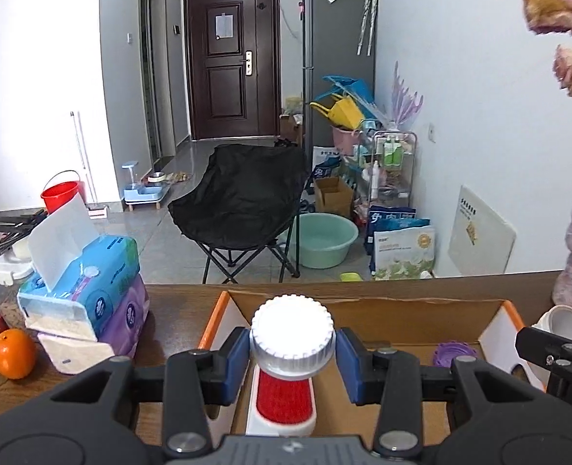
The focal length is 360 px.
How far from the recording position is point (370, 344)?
1.324 feet

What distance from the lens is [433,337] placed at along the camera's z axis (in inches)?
15.48

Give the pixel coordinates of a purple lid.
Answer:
(455, 354)

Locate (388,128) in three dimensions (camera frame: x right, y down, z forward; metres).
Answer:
(0.600, -0.615, 2.027)

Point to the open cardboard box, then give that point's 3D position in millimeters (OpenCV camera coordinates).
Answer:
(393, 316), at (120, 94, 386)

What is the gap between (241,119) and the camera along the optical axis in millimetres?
4485

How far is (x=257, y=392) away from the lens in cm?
28.9

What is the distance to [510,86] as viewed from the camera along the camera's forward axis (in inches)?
37.59

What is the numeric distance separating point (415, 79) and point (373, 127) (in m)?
0.409

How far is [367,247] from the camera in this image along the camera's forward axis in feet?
6.366

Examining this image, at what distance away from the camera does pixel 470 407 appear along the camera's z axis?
0.067m

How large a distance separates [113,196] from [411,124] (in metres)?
2.172

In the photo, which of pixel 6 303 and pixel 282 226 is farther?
pixel 282 226

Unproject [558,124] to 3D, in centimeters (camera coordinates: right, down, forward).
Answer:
(73.0, -30.1, 74.3)

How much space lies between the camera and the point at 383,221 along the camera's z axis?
5.725 feet

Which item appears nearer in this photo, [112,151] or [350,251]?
[350,251]

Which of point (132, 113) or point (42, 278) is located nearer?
point (42, 278)

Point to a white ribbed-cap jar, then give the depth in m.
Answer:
(292, 326), 0.145 m

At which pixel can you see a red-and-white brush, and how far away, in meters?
(284, 401), 0.276 meters

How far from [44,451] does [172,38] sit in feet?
14.525

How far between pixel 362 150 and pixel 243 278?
1047 mm
